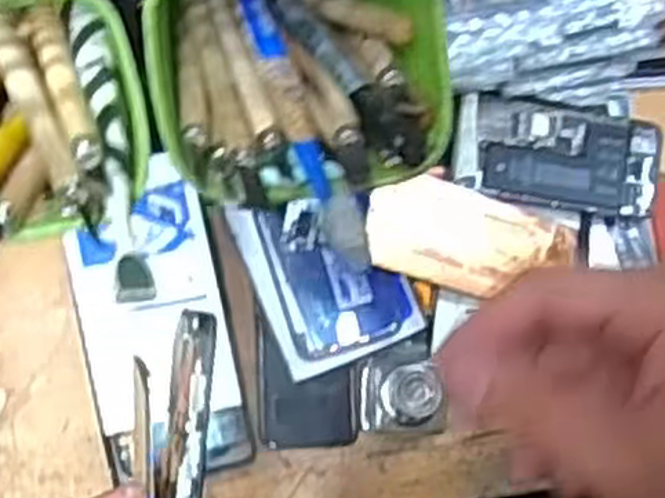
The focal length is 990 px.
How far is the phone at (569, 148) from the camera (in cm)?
69.7
